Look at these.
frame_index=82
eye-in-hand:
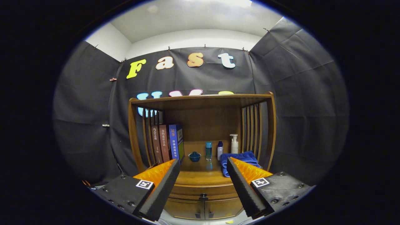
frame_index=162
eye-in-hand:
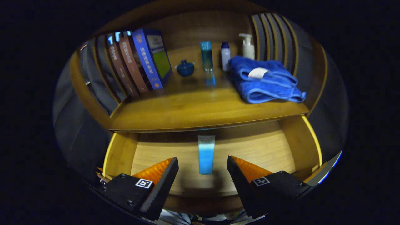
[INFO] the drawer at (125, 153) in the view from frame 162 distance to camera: 8.5in
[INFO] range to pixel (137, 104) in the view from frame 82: 14.2in
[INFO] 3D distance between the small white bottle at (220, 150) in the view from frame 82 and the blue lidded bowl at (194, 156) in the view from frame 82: 6.1in
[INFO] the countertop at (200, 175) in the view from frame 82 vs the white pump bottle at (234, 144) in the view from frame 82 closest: the countertop
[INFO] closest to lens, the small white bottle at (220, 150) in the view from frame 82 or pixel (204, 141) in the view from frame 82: the small white bottle at (220, 150) in the view from frame 82
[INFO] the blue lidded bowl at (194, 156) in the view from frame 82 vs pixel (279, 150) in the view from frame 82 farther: pixel (279, 150) in the view from frame 82
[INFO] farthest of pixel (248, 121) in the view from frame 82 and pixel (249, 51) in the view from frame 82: pixel (249, 51) in the view from frame 82
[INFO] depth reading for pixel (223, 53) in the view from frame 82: 46.0in
